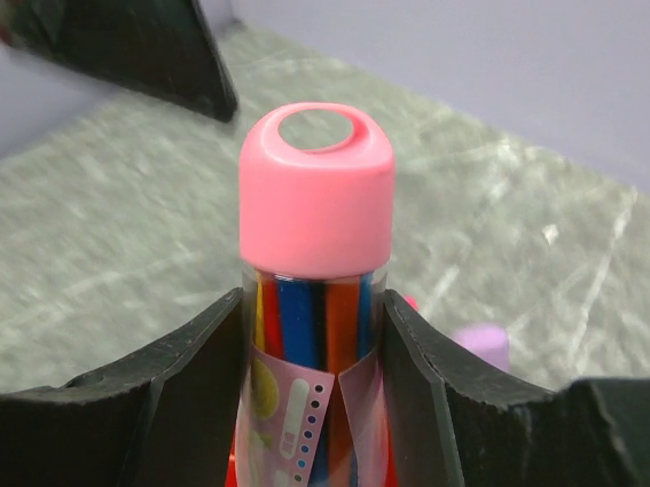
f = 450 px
Which is the more distant of the point at <407, 41> and the point at <228, 235>?
[A] the point at <407, 41> [B] the point at <228, 235>
A
Estimate, in the real 3D scene, the distance from the point at <644, 350> to the point at <407, 41>.
[A] 362 mm [B] 573 mm [C] 228 mm
A
I'd like to know the distance between the point at <641, 103> and the point at <386, 194>.
[A] 234 mm [B] 737 mm [C] 503 mm [D] 343 mm
D
